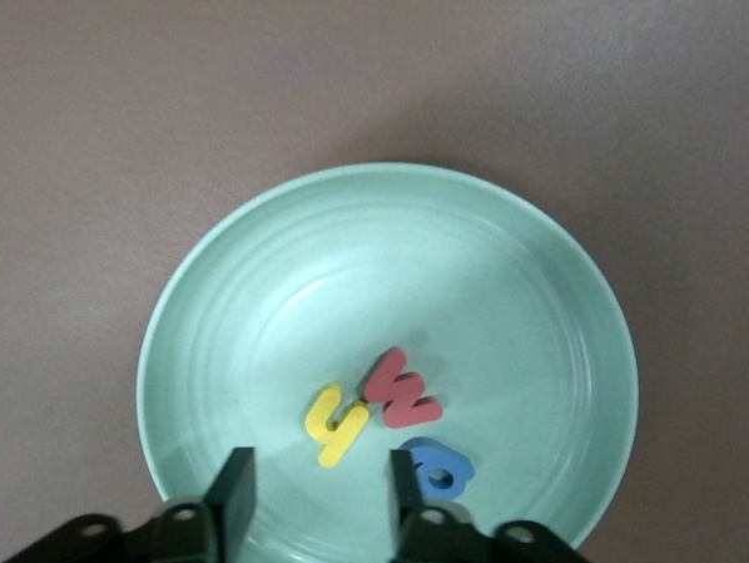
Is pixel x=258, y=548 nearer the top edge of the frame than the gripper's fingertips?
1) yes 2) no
2

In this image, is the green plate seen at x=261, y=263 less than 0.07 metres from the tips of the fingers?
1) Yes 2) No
2

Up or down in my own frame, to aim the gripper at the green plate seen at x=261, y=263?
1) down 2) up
2

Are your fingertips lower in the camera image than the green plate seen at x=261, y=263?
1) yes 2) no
1

